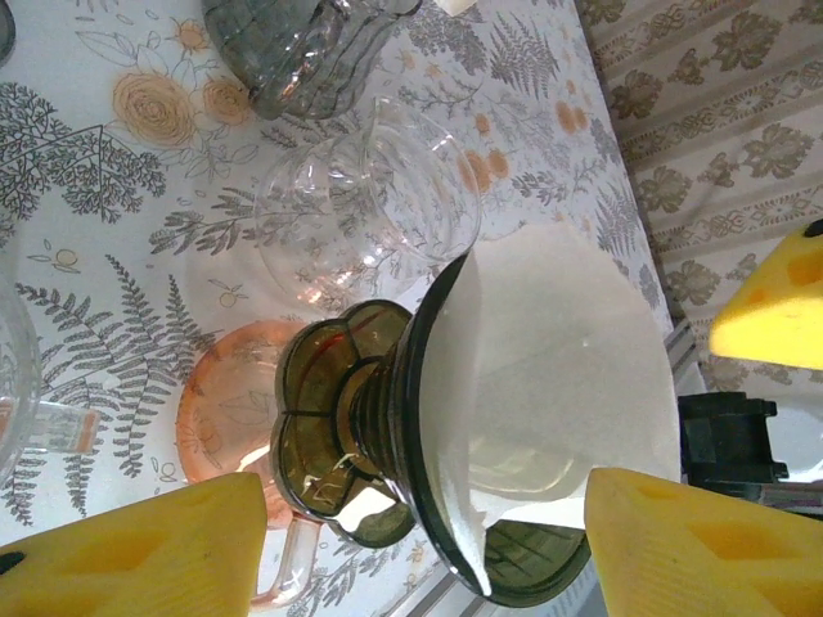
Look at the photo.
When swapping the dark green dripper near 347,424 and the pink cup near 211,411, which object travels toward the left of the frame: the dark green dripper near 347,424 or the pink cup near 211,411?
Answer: The dark green dripper
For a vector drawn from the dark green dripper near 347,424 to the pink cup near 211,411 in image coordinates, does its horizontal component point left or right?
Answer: Left
